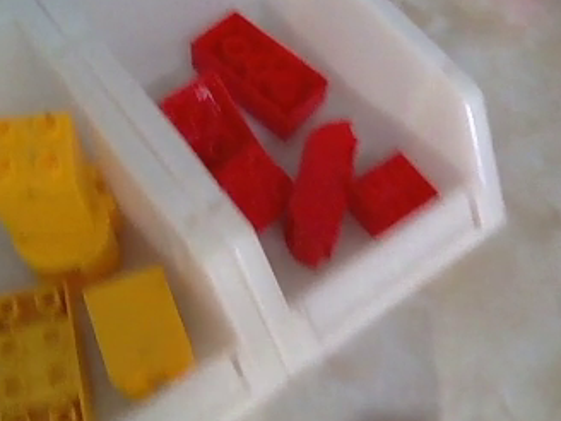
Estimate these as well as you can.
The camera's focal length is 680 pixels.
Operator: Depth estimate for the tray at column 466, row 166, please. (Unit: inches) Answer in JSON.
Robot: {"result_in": 11.1}
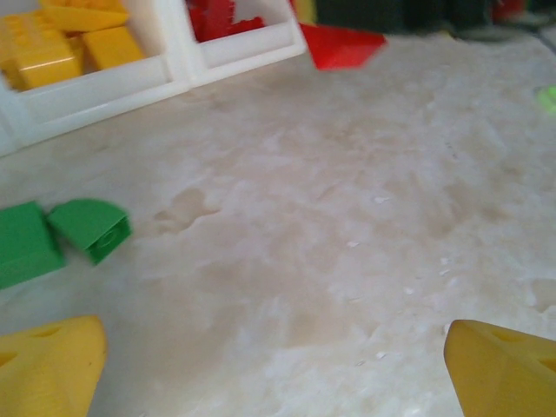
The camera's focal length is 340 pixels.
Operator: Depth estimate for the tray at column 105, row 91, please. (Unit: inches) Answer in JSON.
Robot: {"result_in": 8.8}
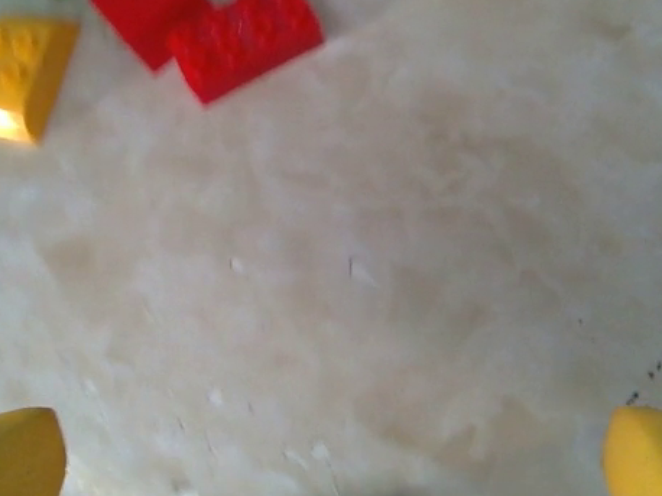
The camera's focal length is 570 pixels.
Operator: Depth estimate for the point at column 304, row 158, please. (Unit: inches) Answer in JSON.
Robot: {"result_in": 9.8}
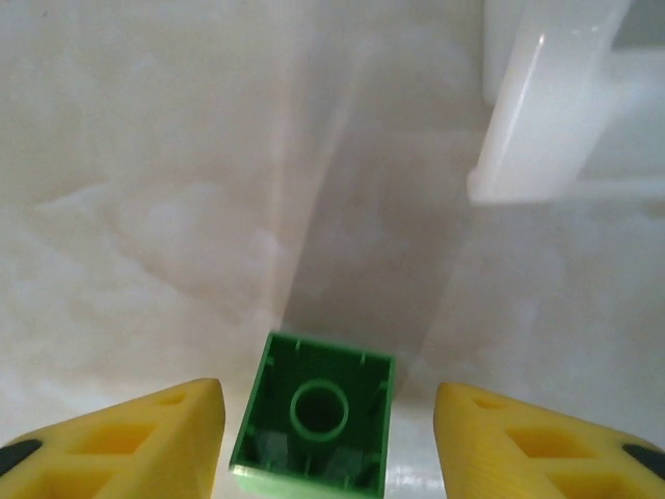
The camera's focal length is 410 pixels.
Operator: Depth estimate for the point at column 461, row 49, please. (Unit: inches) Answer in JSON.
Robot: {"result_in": 4.0}
